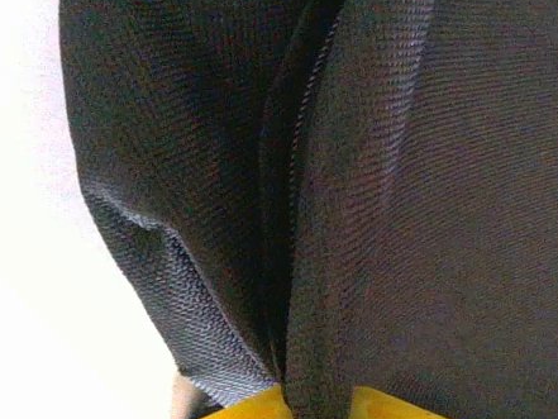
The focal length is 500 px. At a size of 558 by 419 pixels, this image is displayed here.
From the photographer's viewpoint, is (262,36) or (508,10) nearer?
(262,36)

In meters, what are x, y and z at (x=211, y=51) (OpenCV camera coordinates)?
(-0.013, -0.030, 0.097)

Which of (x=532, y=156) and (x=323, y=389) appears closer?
(x=323, y=389)

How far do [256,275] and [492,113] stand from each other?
0.085 meters

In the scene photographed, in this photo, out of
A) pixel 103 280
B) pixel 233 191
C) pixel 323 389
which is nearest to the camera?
pixel 323 389

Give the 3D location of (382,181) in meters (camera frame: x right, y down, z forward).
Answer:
(0.017, -0.005, 0.083)

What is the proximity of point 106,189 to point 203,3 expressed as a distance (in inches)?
1.53

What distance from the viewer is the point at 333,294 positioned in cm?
7.8

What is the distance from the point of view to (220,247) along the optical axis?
0.096m

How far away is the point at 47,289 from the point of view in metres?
0.112

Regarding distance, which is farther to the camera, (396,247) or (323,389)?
(396,247)

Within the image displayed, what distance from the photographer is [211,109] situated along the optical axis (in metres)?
0.097

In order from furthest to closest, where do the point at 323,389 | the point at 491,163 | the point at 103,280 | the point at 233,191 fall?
the point at 491,163, the point at 103,280, the point at 233,191, the point at 323,389

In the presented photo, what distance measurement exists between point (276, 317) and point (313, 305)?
0.074 ft

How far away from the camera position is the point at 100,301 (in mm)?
120

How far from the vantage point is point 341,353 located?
7.8 cm

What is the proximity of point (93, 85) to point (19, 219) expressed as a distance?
36 mm

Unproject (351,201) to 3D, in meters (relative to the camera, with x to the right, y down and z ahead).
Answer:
(0.012, -0.001, 0.080)

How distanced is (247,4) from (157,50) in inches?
0.79

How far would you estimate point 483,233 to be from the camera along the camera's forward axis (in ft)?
0.470

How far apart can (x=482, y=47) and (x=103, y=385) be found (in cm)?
13.3

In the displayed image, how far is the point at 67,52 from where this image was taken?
92mm

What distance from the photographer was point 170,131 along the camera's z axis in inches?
3.60
